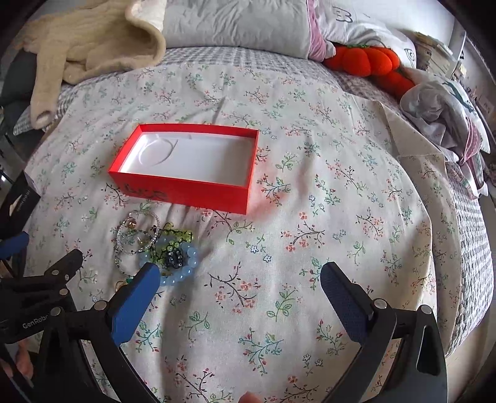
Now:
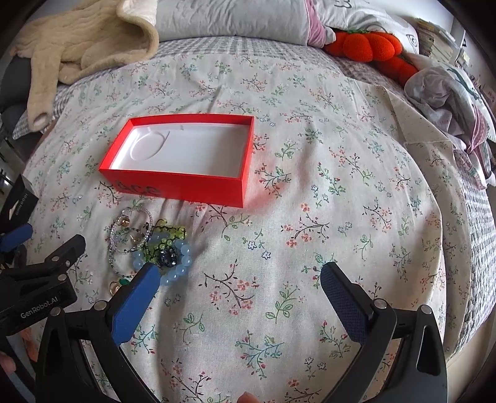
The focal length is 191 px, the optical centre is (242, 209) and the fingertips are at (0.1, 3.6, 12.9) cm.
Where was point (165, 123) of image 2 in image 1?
[173, 131]
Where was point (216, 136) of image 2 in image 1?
[223, 146]
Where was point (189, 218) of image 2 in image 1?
[195, 223]
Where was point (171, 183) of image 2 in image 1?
[178, 189]
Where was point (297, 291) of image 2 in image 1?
[295, 292]
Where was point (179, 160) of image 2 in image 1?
[187, 167]
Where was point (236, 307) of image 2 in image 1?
[239, 305]
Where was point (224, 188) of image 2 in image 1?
[229, 195]
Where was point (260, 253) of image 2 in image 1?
[262, 257]
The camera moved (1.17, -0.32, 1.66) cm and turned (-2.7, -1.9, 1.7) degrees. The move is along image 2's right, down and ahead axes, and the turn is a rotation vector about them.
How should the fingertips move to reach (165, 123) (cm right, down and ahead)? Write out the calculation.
In image 1: (173, 131)
Lens distortion: too large to triangulate
Depth ~ 22.4 cm
Right of the camera ~ -10.4 cm
Down from the camera ~ -11.6 cm
Offset = (right, down, depth) - fingertips = (-10.4, -11.6, 22.4) - (0.1, 3.6, 12.9) = (-10.5, -15.2, 9.5) cm
Between the fingers? no
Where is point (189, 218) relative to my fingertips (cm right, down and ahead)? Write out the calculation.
In image 1: (195, 223)
Lens distortion: small
Without the rotation = (195, 223) rotated by (2.7, 1.9, -1.7) degrees = (202, 215)
Disparity in x = 202 - 189 = 13 px
Pixels from centre = 202 - 242 = -40 px
Depth = (focal length * move right - pixels from centre * move ahead) / disparity = (191 * 1.17 - (-40) * 1.66) / 13 = (223.47 - (-66.4)) / 13 = 289.87 / 13 = 22.3 cm
Right of the camera ~ -6.3 cm
Down from the camera ~ 1.1 cm
Offset = (right, down, depth) - fingertips = (-6.3, 1.1, 22.3) - (0.1, 3.6, 12.9) = (-6.4, -2.5, 9.4) cm
Between the fingers? no
